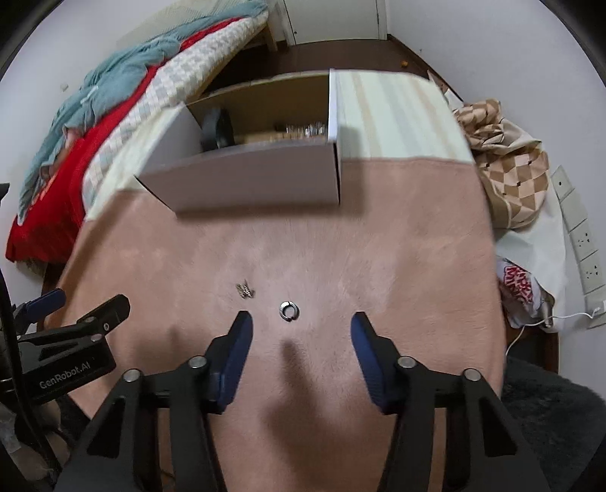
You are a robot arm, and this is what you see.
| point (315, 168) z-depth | 16 cm. |
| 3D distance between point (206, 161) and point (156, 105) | 51 cm. |
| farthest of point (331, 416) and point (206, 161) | Point (206, 161). |
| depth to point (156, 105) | 41 cm. |
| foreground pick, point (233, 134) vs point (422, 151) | Point (422, 151). |
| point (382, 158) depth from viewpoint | 21 cm. |
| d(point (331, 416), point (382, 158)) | 23 cm. |
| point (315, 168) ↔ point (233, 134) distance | 14 cm. |
